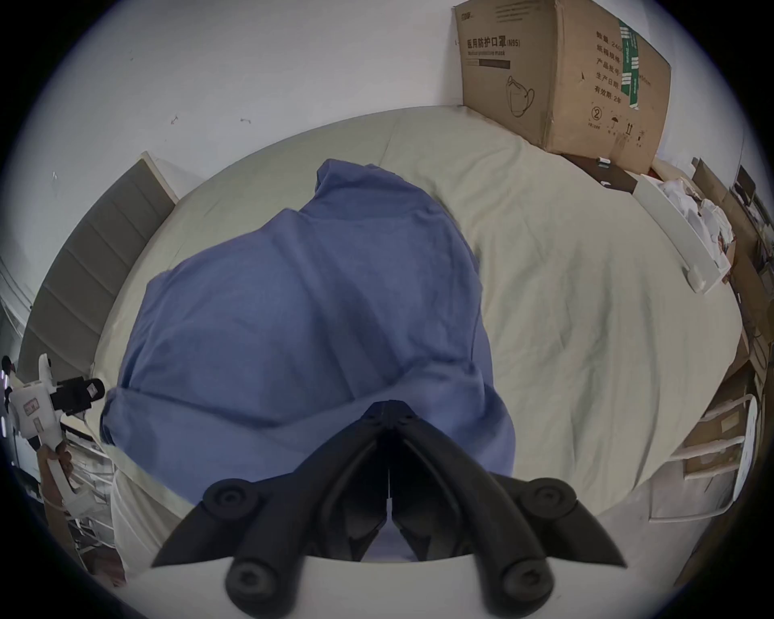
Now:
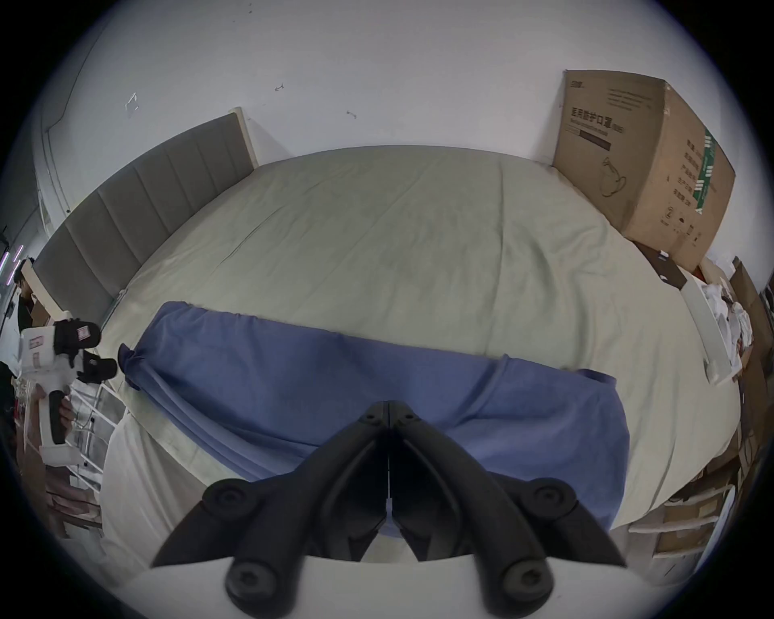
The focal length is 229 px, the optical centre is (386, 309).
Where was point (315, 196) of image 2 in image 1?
[212, 217]
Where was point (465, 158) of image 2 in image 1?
[361, 124]
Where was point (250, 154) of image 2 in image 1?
[168, 192]
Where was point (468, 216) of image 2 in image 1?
hidden
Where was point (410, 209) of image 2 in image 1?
[286, 198]
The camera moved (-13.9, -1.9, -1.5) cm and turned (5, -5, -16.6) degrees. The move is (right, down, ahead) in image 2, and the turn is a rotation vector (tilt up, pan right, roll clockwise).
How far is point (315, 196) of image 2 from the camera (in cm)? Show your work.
In image 1: (212, 217)
Lens distortion: too large to triangulate
Depth ≈ 50.5 cm
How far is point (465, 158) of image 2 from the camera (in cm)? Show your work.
In image 1: (361, 124)
Lens distortion: too large to triangulate
Depth ≈ 66.9 cm
